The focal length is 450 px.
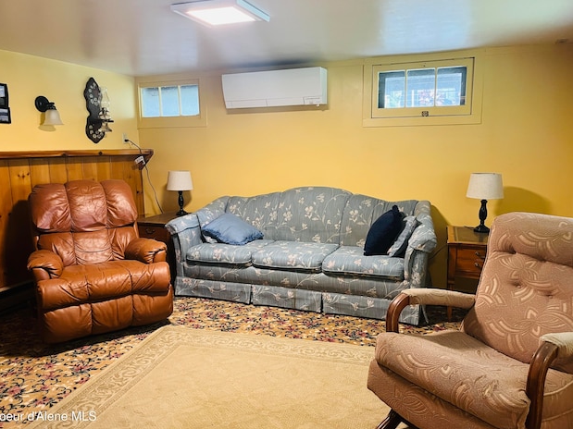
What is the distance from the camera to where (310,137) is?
4462 mm

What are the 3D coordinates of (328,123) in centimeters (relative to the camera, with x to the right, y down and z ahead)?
(41, -89, 438)

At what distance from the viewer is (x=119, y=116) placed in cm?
485

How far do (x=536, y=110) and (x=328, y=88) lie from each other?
181 cm

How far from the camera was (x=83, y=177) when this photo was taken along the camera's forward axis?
440 cm

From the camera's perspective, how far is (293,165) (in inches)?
180

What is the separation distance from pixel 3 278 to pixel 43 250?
2.07 feet

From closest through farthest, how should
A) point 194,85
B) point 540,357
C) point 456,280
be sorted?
point 540,357
point 456,280
point 194,85

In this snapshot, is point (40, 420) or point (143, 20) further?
point (143, 20)

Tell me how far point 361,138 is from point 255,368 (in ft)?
8.05

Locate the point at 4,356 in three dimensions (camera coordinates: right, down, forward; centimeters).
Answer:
(-184, 92, 292)

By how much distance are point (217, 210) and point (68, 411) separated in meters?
2.43

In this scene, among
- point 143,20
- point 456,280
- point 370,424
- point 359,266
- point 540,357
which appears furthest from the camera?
point 456,280

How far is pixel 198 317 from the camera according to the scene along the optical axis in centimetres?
358

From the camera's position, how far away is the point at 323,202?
169 inches

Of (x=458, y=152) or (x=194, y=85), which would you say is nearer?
(x=458, y=152)

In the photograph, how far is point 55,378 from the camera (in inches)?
103

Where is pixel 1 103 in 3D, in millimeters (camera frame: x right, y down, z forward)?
(-2279, -892, 3587)

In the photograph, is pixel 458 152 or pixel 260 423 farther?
pixel 458 152

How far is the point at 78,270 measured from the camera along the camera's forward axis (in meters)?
3.24

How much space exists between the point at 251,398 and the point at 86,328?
133cm

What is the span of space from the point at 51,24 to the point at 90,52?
84 cm

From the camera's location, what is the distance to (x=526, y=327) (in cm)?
206
